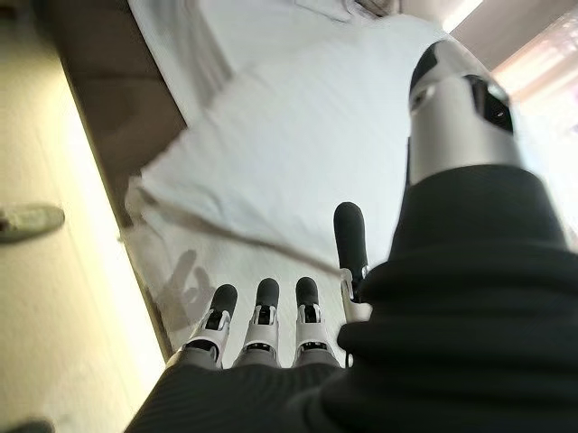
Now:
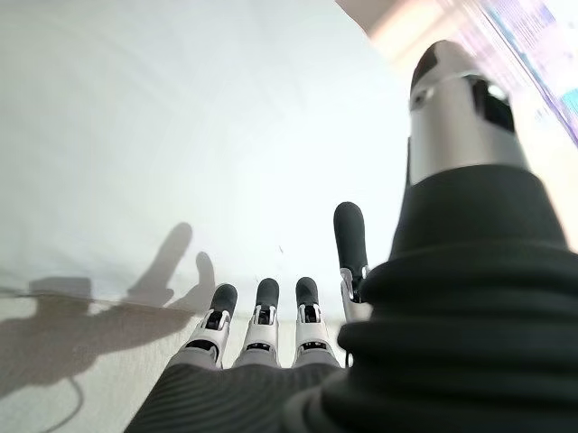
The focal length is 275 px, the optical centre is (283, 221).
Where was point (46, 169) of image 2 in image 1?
[290, 162]
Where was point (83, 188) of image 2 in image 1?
[308, 177]
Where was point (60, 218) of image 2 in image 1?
[292, 194]
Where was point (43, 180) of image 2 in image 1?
[287, 169]
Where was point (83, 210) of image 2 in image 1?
[306, 191]
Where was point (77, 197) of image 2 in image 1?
[304, 182]
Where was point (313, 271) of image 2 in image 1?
hidden
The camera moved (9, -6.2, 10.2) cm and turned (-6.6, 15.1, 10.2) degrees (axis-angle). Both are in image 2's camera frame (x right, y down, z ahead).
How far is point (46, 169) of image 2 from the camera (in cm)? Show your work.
Same point in image 1: (290, 162)
Lens distortion: small
With the camera's turn undone = (290, 162) rotated by (6.6, -15.1, -10.2) degrees = (201, 132)
Disparity in x = 201 − 46 = 155 px
Pixels from centre = 201 − 283 = -82 px
Depth = (focal length × move right − pixels from centre × move ahead) ÷ disparity = (275 × 9 − (-82) × 10.2) ÷ 155 = (2475 − (-836.4)) ÷ 155 = 3311.4 ÷ 155 = 21.4 cm
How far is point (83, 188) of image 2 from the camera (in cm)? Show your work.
Same point in image 1: (308, 177)
Lens distortion: small
With the camera's turn undone = (308, 177) rotated by (6.6, -15.1, -10.2) degrees = (223, 146)
Disparity in x = 223 − 83 = 140 px
Pixels from centre = 223 − 283 = -60 px
Depth = (focal length × move right − pixels from centre × move ahead) ÷ disparity = (275 × 9 − (-60) × 10.2) ÷ 140 = (2475 − (-612)) ÷ 140 = 3087 ÷ 140 = 22.1 cm
